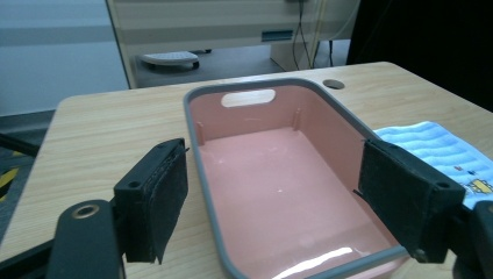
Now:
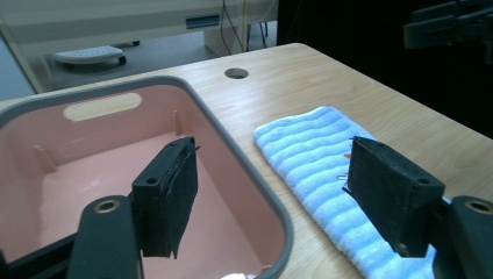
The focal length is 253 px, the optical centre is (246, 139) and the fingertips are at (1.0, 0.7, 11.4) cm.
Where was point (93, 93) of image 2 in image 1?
[245, 86]
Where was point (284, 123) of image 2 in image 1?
[391, 132]
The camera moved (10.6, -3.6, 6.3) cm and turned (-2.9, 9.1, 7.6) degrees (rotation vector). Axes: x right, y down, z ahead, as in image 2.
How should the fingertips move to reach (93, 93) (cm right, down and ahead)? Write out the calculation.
Same point in image 1: (245, 86)
Lens distortion: small
Corrected for the turn = (245, 86) rotated by (2.9, -9.1, -7.6) degrees = (196, 75)
Shift in x = 196 − 93 = 103 px
Pixels from centre = 196 − 246 = -50 px
Depth = (focal length × move right − pixels from centre × move ahead) / shift = (253 × 10.6 − (-50) × 6.3) / 103 = (2681.8 − (-315)) / 103 = 2996.8 / 103 = 29.1 cm
Right of the camera ≈ -17.8 cm
Down from the camera ≈ -5.4 cm
Offset = (right, down, depth) − fingertips = (-17.8, -5.4, 29.1) − (1.0, 0.7, 11.4) = (-18.8, -6.1, 17.7) cm
Is that point where the fingertips would close? no
